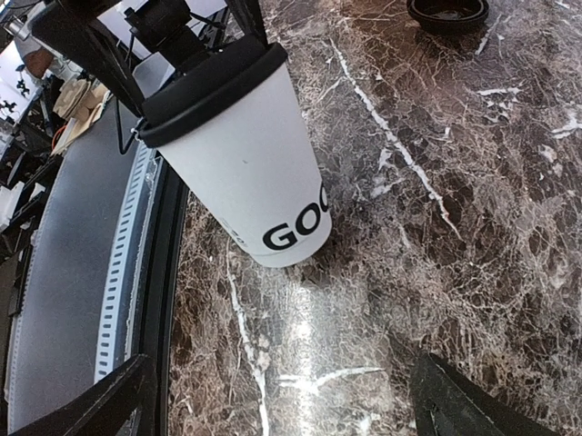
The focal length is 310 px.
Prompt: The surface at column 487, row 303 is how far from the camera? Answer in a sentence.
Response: The z-distance from the camera to the surface at column 487, row 303 is 6.1 inches.

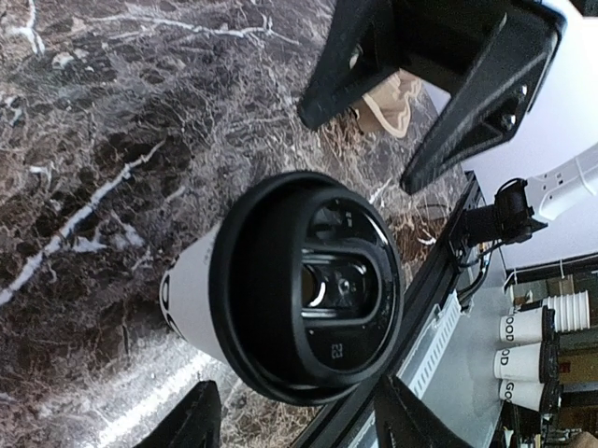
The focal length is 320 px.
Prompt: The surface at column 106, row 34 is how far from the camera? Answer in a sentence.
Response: The z-distance from the camera to the surface at column 106, row 34 is 7.2 inches.

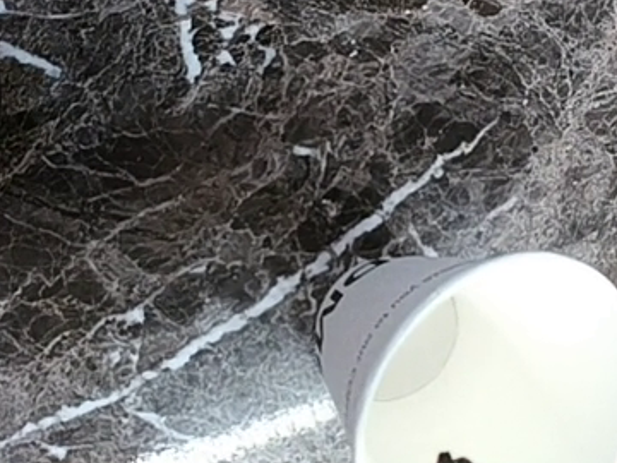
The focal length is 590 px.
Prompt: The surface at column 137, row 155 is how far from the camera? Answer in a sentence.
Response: The z-distance from the camera to the surface at column 137, row 155 is 8.7 inches.

